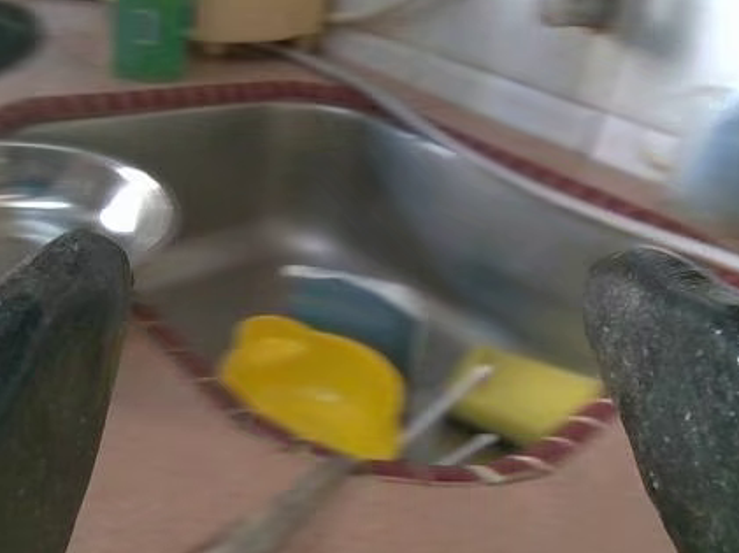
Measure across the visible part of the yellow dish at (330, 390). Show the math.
True span ≈ 10.9 cm
Edge pixels: (231, 351), (399, 417)
Span in pixels = √((399 - 231)² + (417 - 351)²) = 180 px
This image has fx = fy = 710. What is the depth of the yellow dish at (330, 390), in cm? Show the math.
Depth = focal length · true span / span in pixels = 710 · 10.9 / 180 = 43.0 cm
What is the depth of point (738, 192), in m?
0.418
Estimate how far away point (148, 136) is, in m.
0.541
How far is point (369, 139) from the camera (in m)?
0.602
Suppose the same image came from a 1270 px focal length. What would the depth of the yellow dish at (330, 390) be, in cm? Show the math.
Depth = focal length · true span / span in pixels = 1270 · 10.9 / 180 = 76.9 cm
